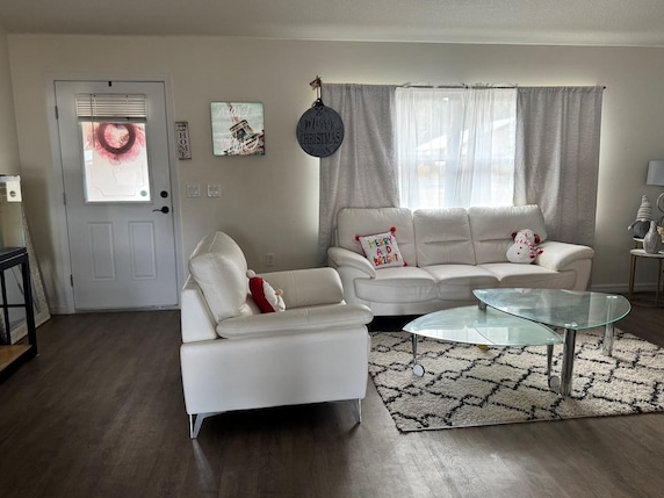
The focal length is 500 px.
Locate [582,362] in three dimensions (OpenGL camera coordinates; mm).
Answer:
(1612, -734, -3205)

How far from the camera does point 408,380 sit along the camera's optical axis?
2.97 metres

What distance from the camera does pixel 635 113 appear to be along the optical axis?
4.89 metres

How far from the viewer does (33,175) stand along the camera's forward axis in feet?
14.2

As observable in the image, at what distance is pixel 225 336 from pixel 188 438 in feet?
1.76

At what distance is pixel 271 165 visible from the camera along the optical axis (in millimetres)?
4557

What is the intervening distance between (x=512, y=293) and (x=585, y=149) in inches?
86.5

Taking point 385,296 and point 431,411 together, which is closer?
point 431,411

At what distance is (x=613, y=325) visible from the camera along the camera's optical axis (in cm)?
364

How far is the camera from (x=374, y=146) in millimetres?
4559

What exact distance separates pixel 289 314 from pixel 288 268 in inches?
91.7

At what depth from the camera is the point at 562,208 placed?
15.9 feet

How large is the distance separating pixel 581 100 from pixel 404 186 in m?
1.85

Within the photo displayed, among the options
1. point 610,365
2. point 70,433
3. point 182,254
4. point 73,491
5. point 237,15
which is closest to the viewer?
point 73,491

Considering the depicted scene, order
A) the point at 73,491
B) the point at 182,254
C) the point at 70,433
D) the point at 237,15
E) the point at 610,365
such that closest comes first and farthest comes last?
1. the point at 73,491
2. the point at 70,433
3. the point at 610,365
4. the point at 237,15
5. the point at 182,254

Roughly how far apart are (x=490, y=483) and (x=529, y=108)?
3706mm

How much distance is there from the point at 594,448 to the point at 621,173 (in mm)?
3587

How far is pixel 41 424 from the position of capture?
2.52 m

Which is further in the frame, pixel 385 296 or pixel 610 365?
pixel 385 296

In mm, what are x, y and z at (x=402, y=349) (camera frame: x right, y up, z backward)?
(491, -707, -3481)

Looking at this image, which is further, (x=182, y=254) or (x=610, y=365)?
(x=182, y=254)

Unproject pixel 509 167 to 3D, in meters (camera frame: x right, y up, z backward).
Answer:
(1.70, 0.78, -4.80)

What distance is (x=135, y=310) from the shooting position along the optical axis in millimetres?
4581
